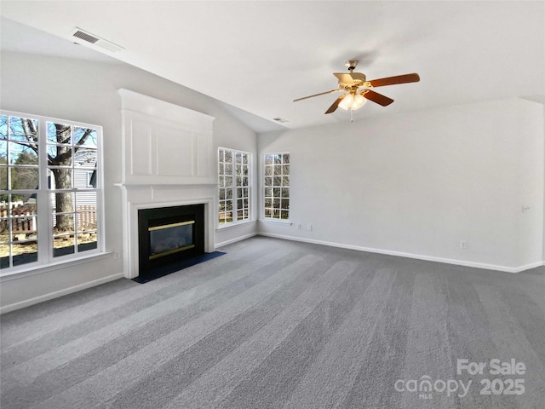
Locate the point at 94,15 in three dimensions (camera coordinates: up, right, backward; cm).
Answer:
(160, -151, -204)

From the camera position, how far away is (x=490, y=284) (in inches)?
137

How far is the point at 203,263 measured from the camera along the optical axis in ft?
14.4

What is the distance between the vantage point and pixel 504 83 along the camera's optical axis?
331 centimetres

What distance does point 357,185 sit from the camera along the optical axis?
5246 millimetres

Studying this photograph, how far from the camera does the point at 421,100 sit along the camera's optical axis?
4.02 meters

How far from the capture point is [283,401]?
1.63 metres

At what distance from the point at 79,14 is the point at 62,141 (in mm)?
1768

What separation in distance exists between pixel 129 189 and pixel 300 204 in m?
3.72

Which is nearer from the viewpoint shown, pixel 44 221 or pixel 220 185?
pixel 44 221

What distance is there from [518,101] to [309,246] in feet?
14.3

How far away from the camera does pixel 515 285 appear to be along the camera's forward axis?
343 cm

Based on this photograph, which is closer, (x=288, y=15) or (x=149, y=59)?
(x=288, y=15)

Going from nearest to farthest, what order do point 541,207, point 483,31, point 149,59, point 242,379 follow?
point 242,379 → point 483,31 → point 149,59 → point 541,207

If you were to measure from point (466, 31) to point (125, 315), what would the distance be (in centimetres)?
441

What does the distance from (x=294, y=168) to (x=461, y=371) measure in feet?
15.8

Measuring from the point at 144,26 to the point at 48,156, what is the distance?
6.94ft

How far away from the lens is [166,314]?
106 inches

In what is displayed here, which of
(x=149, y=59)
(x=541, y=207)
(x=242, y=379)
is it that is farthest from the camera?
(x=541, y=207)

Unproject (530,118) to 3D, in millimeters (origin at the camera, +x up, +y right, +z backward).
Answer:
(1389, 4196, -3910)

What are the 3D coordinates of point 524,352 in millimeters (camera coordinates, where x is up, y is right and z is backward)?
(-1275, 2178, -2078)

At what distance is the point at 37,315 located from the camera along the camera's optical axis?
2648 millimetres
